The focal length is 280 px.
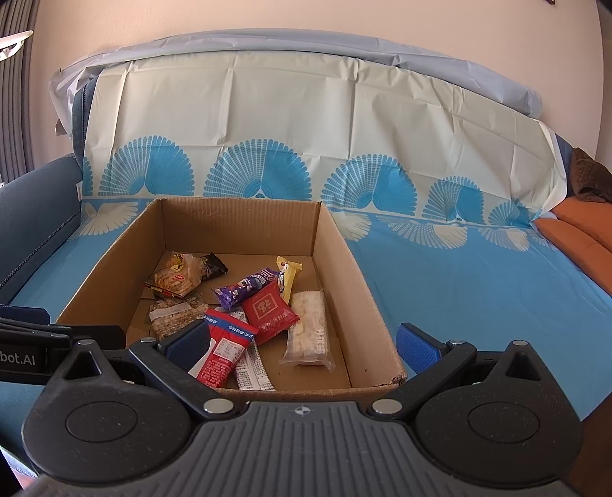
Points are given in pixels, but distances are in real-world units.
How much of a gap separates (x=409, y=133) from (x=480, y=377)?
76.5 centimetres

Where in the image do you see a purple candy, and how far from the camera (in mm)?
(245,288), 360 mm

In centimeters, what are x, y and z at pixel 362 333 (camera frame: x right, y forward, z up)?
(5.6, 25.8, -7.3)

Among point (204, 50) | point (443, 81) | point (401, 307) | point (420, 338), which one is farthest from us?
point (443, 81)

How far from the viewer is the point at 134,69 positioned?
1.802 feet

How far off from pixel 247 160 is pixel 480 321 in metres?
0.62

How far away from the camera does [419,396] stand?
6.0 centimetres

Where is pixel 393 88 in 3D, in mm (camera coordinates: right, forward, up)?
(250, 660, 460)

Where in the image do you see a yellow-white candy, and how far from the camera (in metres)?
[287,277], 0.379 metres

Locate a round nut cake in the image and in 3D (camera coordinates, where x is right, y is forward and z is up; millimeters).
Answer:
(174, 315), at (-149, 303, -69)

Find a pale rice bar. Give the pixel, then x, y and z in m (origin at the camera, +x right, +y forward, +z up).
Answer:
(307, 328), at (0.005, 0.306, -0.079)

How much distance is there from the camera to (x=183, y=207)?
43.4cm

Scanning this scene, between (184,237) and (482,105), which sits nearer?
(184,237)

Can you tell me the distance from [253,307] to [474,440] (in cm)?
31.6

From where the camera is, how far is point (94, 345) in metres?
0.07

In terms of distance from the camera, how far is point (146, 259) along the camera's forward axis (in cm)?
38.8

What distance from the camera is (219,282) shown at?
415 millimetres

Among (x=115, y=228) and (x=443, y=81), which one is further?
(x=443, y=81)

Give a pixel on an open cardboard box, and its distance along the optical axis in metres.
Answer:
(344, 244), 0.333 metres

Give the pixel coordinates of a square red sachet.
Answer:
(269, 311)

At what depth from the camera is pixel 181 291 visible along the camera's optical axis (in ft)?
1.06

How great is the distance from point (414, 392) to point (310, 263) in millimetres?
419

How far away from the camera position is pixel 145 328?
12.25 inches
